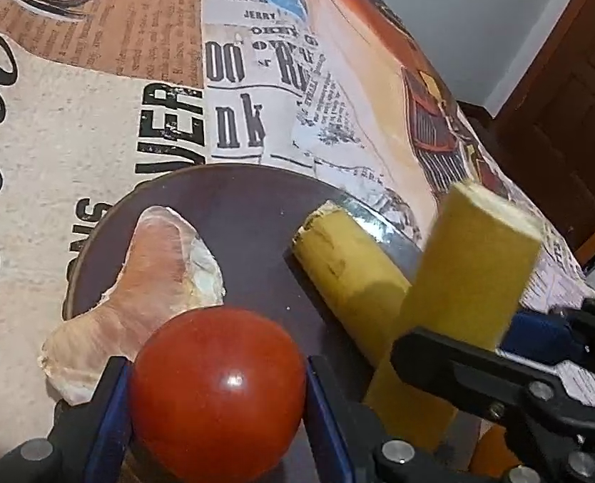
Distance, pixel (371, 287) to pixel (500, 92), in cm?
222.3 cm.
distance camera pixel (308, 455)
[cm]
15.9 cm.
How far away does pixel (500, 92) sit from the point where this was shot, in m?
2.000 m.
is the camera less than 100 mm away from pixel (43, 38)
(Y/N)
N.
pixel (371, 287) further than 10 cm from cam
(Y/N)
Y.
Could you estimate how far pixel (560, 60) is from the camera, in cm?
166.1 cm.
